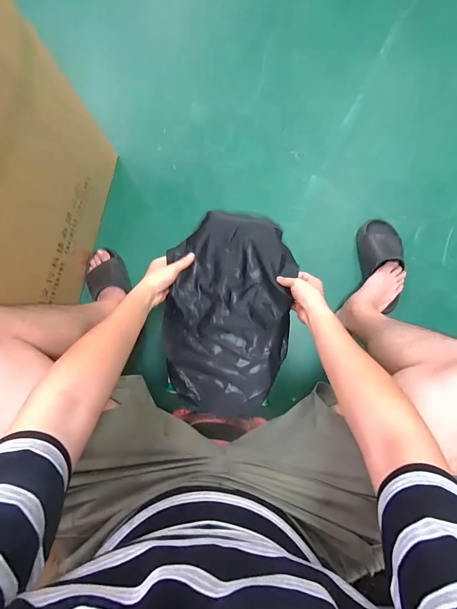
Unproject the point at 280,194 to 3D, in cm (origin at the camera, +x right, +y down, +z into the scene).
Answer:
(16.1, -34.3, 94.5)

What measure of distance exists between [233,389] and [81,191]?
646mm

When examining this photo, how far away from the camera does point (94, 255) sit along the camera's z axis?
964 millimetres

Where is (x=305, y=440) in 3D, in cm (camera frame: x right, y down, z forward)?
(14.5, 25.8, 57.3)

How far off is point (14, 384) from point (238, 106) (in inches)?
40.17

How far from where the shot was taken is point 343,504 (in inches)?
16.34

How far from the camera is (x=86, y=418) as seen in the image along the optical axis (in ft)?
1.278

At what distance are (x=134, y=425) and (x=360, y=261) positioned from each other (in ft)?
2.571

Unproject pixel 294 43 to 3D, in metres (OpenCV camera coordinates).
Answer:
(0.238, -0.936, 1.086)

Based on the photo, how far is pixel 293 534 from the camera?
404 millimetres

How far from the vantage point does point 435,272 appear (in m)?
1.002

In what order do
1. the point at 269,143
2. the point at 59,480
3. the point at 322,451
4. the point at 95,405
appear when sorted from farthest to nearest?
the point at 269,143 → the point at 322,451 → the point at 95,405 → the point at 59,480

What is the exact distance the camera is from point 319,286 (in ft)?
2.056

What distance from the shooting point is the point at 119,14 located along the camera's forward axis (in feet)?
4.101

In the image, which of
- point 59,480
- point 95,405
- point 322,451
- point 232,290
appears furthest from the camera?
point 232,290

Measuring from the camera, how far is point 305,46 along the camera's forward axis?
3.541ft

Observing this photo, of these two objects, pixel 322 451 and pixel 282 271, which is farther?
pixel 282 271

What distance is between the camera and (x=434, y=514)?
0.295 meters

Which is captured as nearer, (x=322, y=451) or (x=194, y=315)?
(x=322, y=451)

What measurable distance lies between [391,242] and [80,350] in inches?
34.74

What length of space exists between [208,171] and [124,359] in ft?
2.341

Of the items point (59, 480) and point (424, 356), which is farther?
point (424, 356)

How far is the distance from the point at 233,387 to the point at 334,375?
0.264 m
